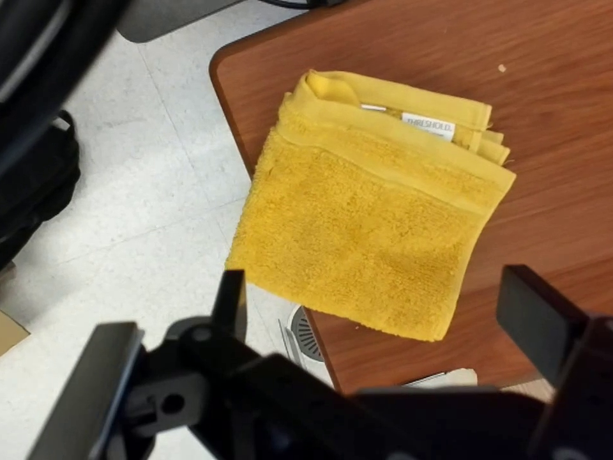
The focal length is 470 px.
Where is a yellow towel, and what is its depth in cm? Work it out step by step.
Pixel: (373, 199)
Endpoints: (339, 316), (412, 88)
Size in pixels = √((412 − 339)² + (316 − 88)²) = 239 px
Physical size ≈ 18.2 cm
Depth = focal length × physical size / size in pixels = 470 × 18.2 / 239 = 35.8 cm
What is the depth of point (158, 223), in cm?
128.2
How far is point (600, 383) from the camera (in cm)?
8.5
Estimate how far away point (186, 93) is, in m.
1.148
